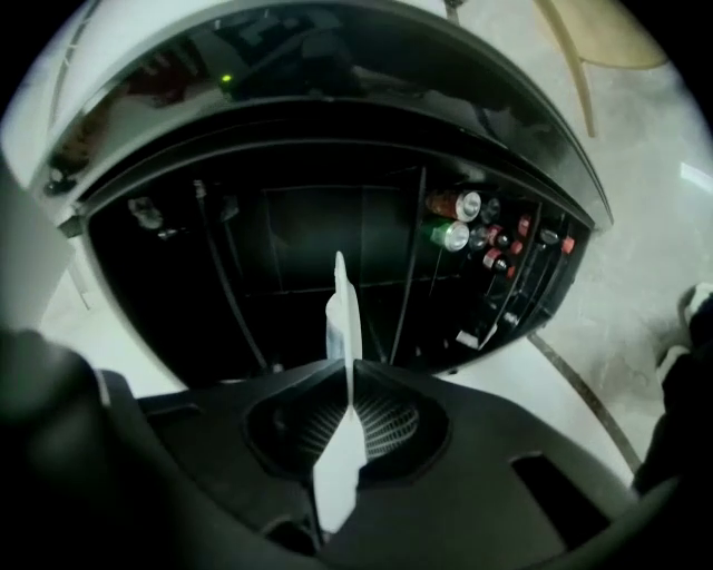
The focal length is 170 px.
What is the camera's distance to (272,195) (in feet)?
0.95

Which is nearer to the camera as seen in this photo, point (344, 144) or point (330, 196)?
point (344, 144)

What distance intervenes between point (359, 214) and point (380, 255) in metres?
0.11

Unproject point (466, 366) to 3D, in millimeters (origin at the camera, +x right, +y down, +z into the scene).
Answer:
(236, 183, 295)

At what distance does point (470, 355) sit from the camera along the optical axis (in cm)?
30.3

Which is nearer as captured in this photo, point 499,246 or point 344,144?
point 344,144

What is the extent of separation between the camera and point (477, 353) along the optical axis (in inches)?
12.01

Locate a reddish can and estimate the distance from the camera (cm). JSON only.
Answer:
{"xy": [457, 205], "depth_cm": 26.0}

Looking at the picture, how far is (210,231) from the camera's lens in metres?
0.13

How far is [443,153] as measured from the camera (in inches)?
4.02

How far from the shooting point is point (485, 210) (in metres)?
0.28

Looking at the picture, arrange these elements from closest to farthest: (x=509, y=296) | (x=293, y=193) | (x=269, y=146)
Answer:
(x=269, y=146), (x=509, y=296), (x=293, y=193)

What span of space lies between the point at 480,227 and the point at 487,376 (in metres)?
0.33

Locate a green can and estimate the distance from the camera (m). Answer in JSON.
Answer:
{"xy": [450, 236], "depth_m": 0.297}

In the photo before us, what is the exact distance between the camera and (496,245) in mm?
369

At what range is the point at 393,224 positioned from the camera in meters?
0.36

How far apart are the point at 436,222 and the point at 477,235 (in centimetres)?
9.4

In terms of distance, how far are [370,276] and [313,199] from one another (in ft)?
0.73

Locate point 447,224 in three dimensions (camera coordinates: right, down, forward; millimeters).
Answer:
(182, -111, 299)
